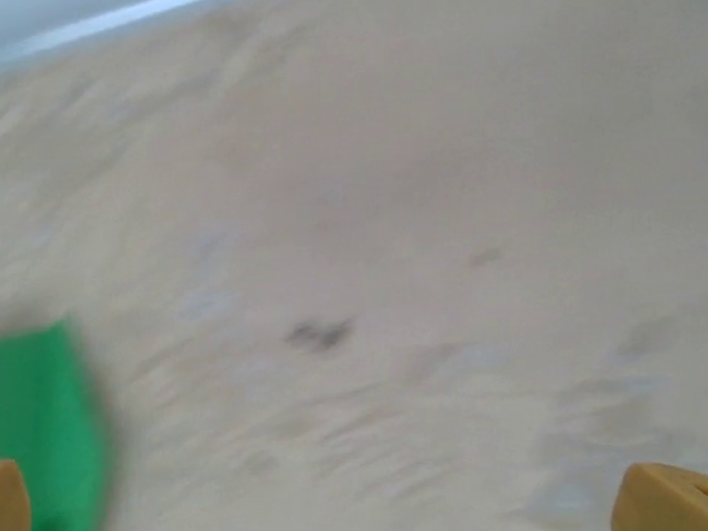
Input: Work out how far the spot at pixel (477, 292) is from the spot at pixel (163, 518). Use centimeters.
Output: I get 20.2 cm.
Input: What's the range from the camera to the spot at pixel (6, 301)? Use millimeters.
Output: The camera is 353 mm from the spot at pixel (6, 301).
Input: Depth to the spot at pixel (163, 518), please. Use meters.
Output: About 0.291 m.
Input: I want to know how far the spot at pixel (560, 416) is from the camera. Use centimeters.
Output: About 29.3 cm from the camera.
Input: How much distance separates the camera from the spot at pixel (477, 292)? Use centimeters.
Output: About 32.3 cm.
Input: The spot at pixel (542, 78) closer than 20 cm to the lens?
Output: No
